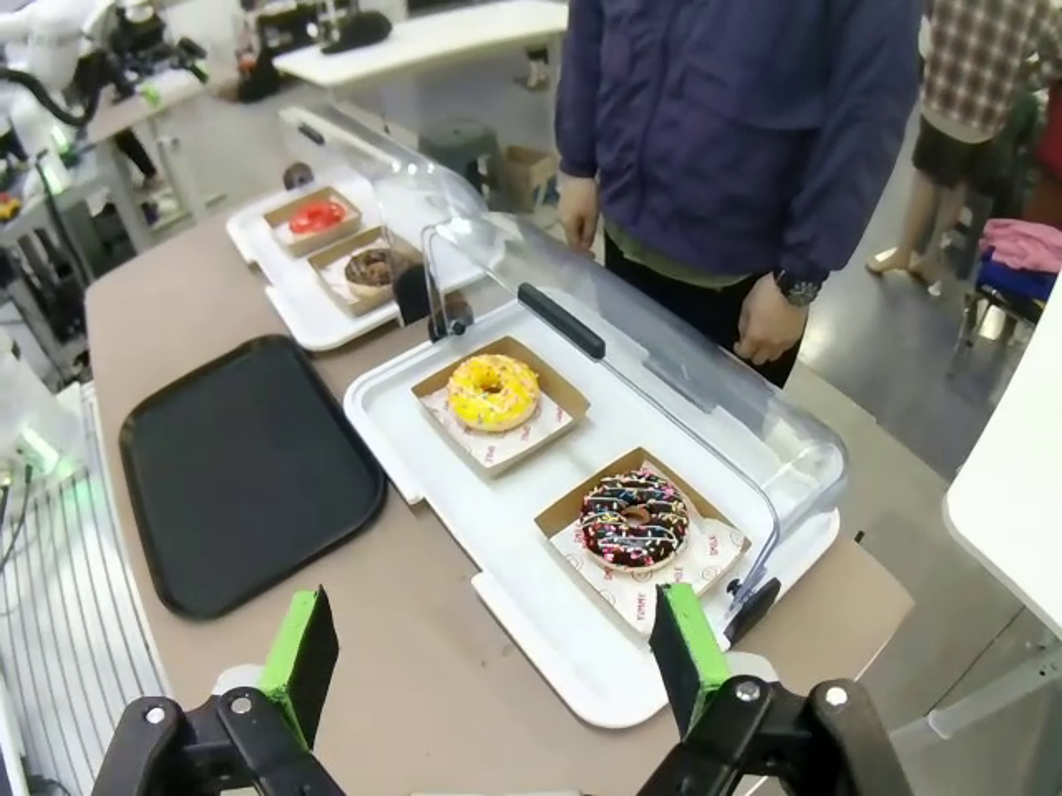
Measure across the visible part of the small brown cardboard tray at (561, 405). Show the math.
Physical span ≈ 13.0 cm
Edges: (448, 437), (552, 368)
Span in pixels = √((552 - 448)² + (437 - 368)²) = 125 px
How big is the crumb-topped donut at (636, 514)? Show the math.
Physical span ≈ 9.1 cm
Edges: (579, 520), (687, 520)
Span in pixels = 687 - 579 = 108 px
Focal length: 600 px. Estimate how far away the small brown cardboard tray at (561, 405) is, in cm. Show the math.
Distance = focal length · physical span / span in pixels = 600 · 13.0 / 125 = 62.4 cm
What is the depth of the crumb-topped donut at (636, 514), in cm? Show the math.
Distance = focal length · physical span / span in pixels = 600 · 9.1 / 108 = 50.6 cm
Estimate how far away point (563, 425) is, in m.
0.584
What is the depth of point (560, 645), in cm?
45.4
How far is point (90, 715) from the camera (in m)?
0.523
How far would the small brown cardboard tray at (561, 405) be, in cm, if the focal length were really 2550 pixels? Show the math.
Distance = focal length · physical span / span in pixels = 2550 · 13.0 / 125 = 265.2 cm
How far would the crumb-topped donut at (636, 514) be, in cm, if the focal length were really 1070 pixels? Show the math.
Distance = focal length · physical span / span in pixels = 1070 · 9.1 / 108 = 90.2 cm
